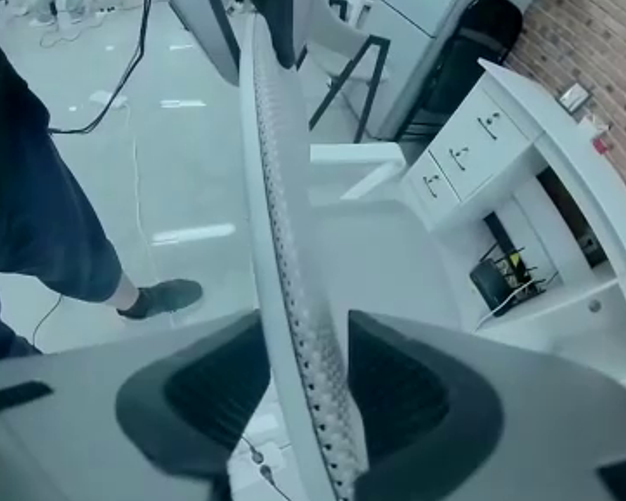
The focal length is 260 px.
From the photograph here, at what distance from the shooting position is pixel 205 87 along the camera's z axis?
1196mm

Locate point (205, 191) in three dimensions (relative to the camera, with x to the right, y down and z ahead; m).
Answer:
(-0.431, -0.223, 0.976)

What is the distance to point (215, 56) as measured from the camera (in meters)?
0.133

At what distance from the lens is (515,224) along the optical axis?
118.8 cm

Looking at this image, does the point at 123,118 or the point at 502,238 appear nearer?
the point at 123,118

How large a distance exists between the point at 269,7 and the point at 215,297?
840 mm

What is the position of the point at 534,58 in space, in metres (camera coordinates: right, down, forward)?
(1.129, -0.877, 0.829)

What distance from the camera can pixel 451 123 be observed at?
920mm

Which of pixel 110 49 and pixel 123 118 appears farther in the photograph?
pixel 110 49

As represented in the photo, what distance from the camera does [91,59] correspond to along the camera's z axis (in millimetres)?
1069

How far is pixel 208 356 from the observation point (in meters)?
0.075

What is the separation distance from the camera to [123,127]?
3.196ft

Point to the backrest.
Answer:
[274,198]

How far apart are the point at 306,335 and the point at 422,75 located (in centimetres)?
132.4

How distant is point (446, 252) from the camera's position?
1.214m

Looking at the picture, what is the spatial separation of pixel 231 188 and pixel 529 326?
4.884ft

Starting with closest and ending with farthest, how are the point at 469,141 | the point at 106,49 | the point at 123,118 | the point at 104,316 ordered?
the point at 104,316 < the point at 469,141 < the point at 123,118 < the point at 106,49

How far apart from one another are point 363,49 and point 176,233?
0.981 m
